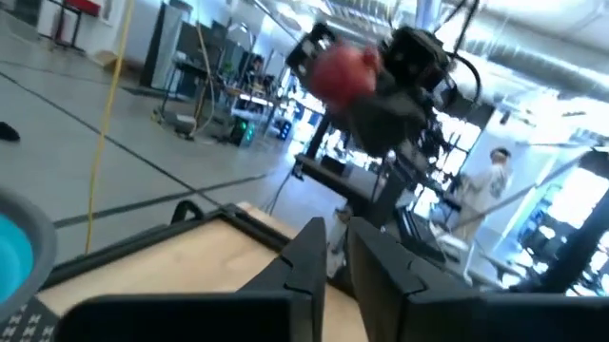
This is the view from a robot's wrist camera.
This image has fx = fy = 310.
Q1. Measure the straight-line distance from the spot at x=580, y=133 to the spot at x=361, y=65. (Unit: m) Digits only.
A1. 5.66

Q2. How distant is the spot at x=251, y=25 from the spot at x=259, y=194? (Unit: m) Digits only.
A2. 3.36

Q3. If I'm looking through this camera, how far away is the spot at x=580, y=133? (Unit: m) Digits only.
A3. 4.32

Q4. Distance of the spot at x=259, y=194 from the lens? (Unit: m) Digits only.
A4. 3.64

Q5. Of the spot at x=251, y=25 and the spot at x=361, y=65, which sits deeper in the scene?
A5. spot at x=251, y=25

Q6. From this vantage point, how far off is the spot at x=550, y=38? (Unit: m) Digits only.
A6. 3.58

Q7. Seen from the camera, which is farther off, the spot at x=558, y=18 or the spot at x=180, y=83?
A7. spot at x=180, y=83

